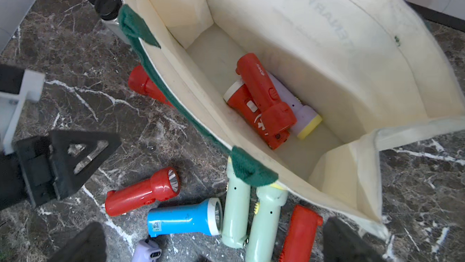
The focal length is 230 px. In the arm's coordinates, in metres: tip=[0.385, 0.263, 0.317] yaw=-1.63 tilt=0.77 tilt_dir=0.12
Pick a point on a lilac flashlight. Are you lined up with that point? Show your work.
Lilac flashlight: pixel (148, 252)
Where the gripper would land if lowered vertically: (244, 190)
Error right in the picture ~ -0.145 m
Error up in the picture ~ -0.085 m
Picture right, in the arm's axes = (cos(yaw), sin(yaw)) = (cos(-1.63), sin(-1.63)) = (-0.059, -0.998)
Picture up, in the arm's axes = (-sin(yaw), cos(yaw)) = (0.998, -0.059)
Move = error right * picture right + error up * picture up = -0.145 * (-0.059, -0.998) + (-0.085) * (0.998, -0.059) = (-0.076, 0.150) m
New position = tip + move = (0.385, 0.263) + (-0.076, 0.150) = (0.309, 0.413) m
Length of the move = sqrt((-0.076)**2 + 0.150**2) = 0.168 m
Lined up (within 0.02 m)? 0.168 >= 0.02, so no
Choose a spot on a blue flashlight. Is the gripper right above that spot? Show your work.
Blue flashlight: pixel (199, 217)
Where the gripper would land if lowered vertically: (244, 190)
Error right in the picture ~ -0.067 m
Error up in the picture ~ -0.036 m
Picture right, in the arm's axes = (cos(yaw), sin(yaw)) = (cos(-1.63), sin(-1.63)) = (-0.059, -0.998)
Picture up, in the arm's axes = (-sin(yaw), cos(yaw)) = (0.998, -0.059)
Move = error right * picture right + error up * picture up = -0.067 * (-0.059, -0.998) + (-0.036) * (0.998, -0.059) = (-0.032, 0.069) m
New position = tip + move = (0.385, 0.263) + (-0.032, 0.069) = (0.353, 0.332) m
Length of the move = sqrt((-0.032)**2 + 0.069**2) = 0.076 m
Lined up (within 0.02 m)? 0.076 >= 0.02, so no
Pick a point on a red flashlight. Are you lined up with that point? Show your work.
Red flashlight: pixel (160, 188)
Where the gripper would land if lowered vertically: (244, 190)
Error right in the picture ~ -0.129 m
Error up in the picture ~ 0.000 m
Picture right, in the arm's axes = (cos(yaw), sin(yaw)) = (cos(-1.63), sin(-1.63)) = (-0.059, -0.998)
Picture up, in the arm's axes = (-sin(yaw), cos(yaw)) = (0.998, -0.059)
Move = error right * picture right + error up * picture up = -0.129 * (-0.059, -0.998) + 0.000 * (0.998, -0.059) = (0.008, 0.129) m
New position = tip + move = (0.385, 0.263) + (0.008, 0.129) = (0.393, 0.392) m
Length of the move = sqrt(0.008**2 + 0.129**2) = 0.129 m
Lined up (within 0.02 m)? 0.129 >= 0.02, so no
